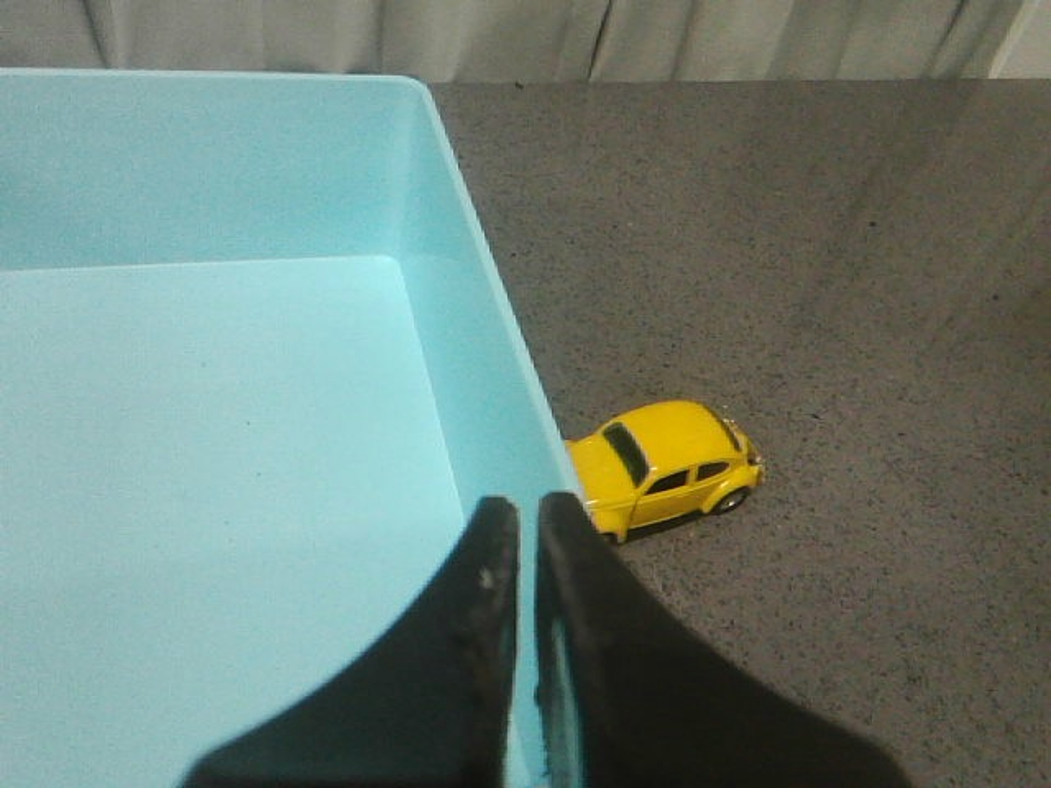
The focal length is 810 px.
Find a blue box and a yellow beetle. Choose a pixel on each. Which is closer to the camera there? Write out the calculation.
Blue box: pixel (268, 378), depth ≈ 36.6 cm
Yellow beetle: pixel (665, 460), depth ≈ 32.2 cm
Depths: 32.2 < 36.6
Closer to the camera: yellow beetle
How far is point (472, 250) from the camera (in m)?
0.30
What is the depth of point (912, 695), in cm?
31.3
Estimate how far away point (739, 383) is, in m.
0.42
